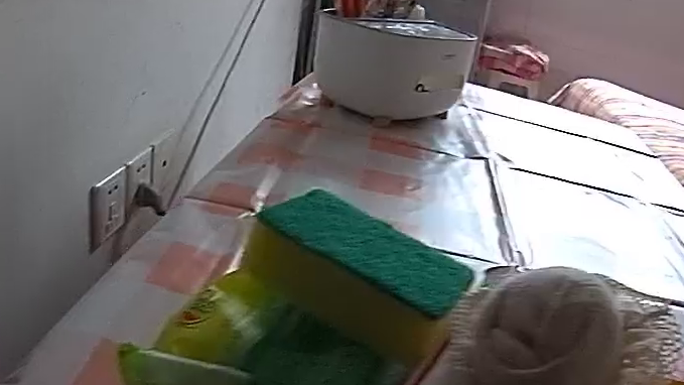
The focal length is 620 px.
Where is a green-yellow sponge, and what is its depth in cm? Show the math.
Position in the image: (369, 281)
Opposite edges: (257, 220), (443, 319)
Apparent size = sqrt((443 - 257)**2 + (319 - 220)**2) = 211 px
Real size ~ 8.6 cm
Distance from the camera = focal length * real size / apparent size = 620 * 8.6 / 211 = 25.3 cm
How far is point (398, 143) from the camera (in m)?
0.666
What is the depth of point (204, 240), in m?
0.417
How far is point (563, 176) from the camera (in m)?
0.665
